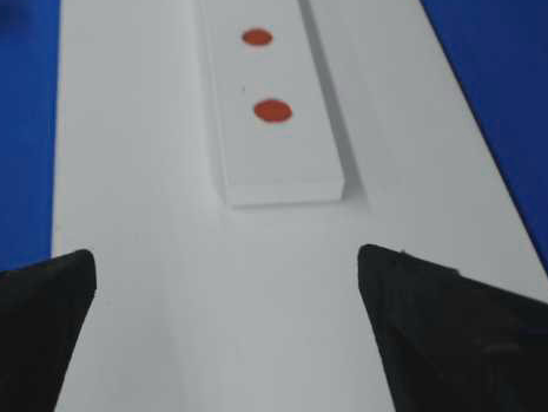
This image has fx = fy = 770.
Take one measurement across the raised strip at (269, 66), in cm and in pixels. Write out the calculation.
Real span ≈ 5.6 cm
Edge pixels: (213, 74), (315, 61)
Span in the image = √((315 − 213)² + (74 − 61)²) = 103 px
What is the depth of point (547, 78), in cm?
45.2
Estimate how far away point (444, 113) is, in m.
0.422
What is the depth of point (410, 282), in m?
0.122
